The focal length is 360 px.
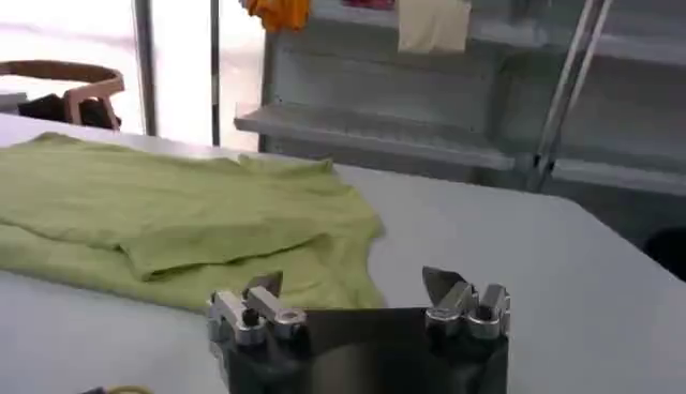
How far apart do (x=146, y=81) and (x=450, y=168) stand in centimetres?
152.3

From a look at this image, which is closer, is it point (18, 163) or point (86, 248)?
point (86, 248)

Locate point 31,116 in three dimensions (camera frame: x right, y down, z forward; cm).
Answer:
(-128.1, -35.6, 142.6)

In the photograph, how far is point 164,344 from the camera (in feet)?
0.72

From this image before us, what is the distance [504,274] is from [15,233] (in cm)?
44.8

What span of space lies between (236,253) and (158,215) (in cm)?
11.5

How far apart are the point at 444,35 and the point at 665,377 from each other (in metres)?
0.96

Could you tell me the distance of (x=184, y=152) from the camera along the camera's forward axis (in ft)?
1.89

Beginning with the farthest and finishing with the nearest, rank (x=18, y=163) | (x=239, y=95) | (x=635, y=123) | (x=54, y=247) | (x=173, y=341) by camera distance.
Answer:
1. (x=239, y=95)
2. (x=635, y=123)
3. (x=18, y=163)
4. (x=54, y=247)
5. (x=173, y=341)

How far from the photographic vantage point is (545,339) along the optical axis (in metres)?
0.27

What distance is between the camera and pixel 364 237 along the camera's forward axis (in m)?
0.38

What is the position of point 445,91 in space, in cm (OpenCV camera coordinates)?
(38.5, -44.1, 139.1)

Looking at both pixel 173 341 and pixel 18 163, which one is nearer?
pixel 173 341

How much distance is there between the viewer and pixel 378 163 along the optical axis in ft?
4.86

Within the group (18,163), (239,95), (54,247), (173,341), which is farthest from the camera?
(239,95)

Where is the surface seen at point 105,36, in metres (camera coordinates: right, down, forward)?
(-1.193, -0.824, 1.734)

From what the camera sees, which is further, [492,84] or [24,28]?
[24,28]

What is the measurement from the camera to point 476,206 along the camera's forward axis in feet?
1.69

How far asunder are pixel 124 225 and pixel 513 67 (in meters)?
1.33

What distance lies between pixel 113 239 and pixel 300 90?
123.9 cm

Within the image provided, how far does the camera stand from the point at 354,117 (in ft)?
4.48

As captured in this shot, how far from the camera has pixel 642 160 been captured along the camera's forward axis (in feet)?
4.27

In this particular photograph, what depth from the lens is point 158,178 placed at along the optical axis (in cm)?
46.0
